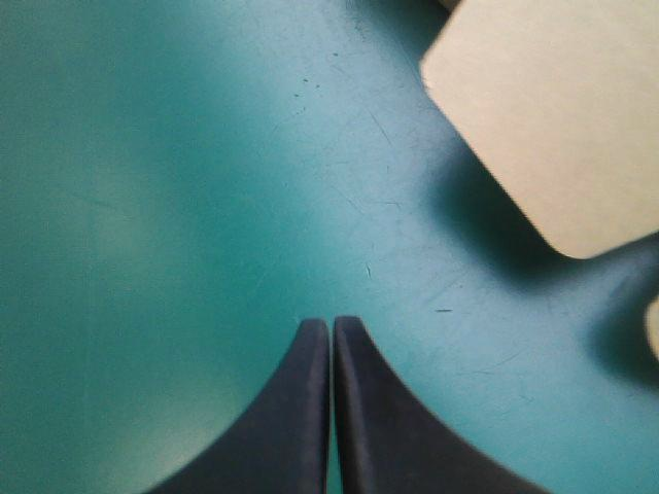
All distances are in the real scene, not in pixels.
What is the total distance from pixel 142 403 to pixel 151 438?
22 mm

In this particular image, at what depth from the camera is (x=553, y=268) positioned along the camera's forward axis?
0.997 ft

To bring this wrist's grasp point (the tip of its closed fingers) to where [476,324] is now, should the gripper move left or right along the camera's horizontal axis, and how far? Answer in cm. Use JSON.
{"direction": "right", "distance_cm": 8.7}

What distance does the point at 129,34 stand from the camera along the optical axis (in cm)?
41.0

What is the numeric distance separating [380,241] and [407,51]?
5.59 inches

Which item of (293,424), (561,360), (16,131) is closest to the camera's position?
(293,424)

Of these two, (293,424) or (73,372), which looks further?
(73,372)

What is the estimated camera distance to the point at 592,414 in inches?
10.91

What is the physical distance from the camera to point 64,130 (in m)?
0.39

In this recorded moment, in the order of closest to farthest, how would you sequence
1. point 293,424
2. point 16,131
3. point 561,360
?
point 293,424 → point 561,360 → point 16,131

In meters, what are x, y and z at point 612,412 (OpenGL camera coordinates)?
(0.154, -0.102, -0.276)

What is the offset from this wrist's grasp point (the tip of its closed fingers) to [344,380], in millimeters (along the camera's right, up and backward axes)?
(2, 4, 31)

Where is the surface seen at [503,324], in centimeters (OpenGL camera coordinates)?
(10.3, -6.0, -29.8)

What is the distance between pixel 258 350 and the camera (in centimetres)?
31.6

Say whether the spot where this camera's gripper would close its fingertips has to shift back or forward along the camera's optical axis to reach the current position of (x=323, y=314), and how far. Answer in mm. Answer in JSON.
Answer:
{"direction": "forward", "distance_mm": 196}

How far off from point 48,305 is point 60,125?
0.455 feet

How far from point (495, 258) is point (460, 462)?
0.26 metres

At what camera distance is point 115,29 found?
41.4cm

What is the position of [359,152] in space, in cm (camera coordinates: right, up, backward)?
(2.3, 4.7, -34.7)

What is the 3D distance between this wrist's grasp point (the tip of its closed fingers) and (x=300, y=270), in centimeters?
20.8

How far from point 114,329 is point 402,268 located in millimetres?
191

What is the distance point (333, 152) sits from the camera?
0.35m

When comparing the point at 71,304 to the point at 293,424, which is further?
the point at 71,304

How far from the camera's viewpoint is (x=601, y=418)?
27.6cm

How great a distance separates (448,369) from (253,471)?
0.25m

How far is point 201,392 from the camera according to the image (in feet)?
1.03

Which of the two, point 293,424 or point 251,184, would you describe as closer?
point 293,424
